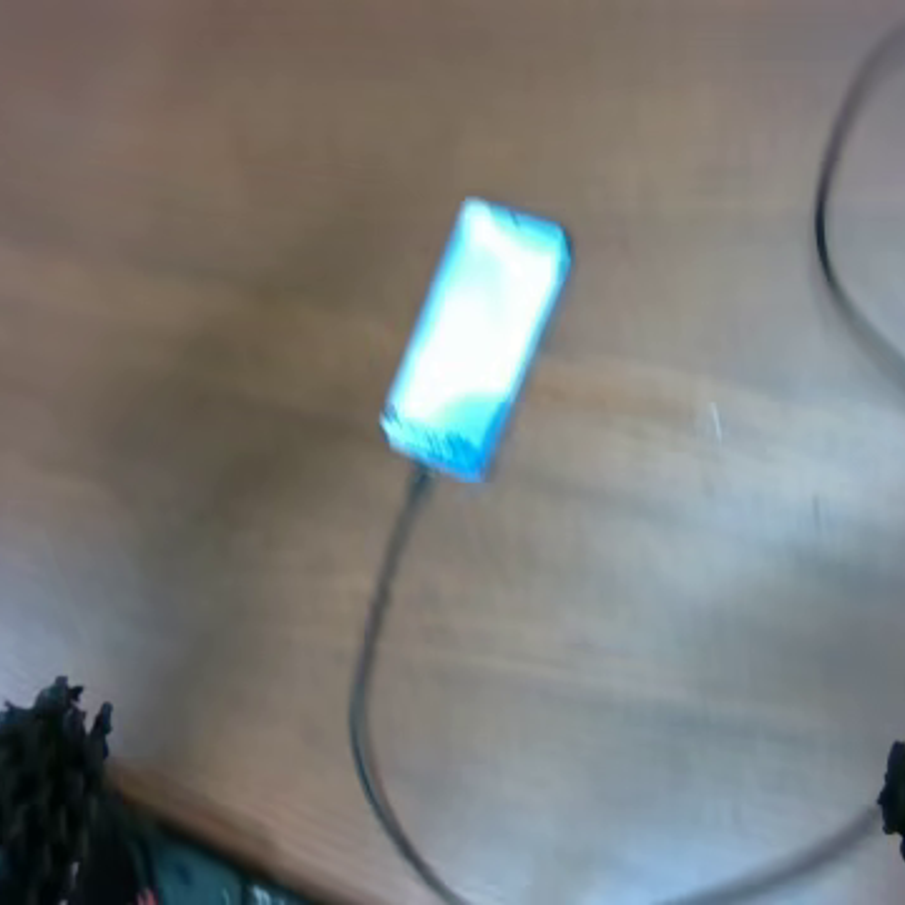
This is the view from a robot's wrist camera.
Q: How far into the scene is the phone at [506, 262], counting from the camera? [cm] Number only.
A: 50.2
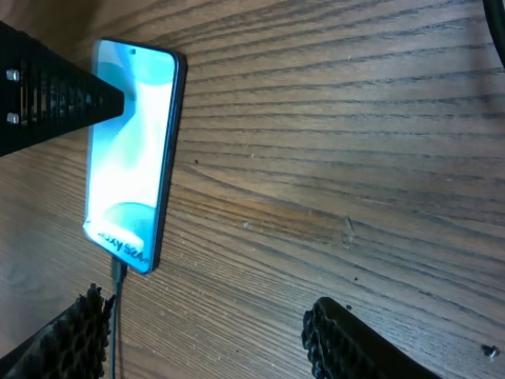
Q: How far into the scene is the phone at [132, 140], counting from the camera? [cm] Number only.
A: 23.5
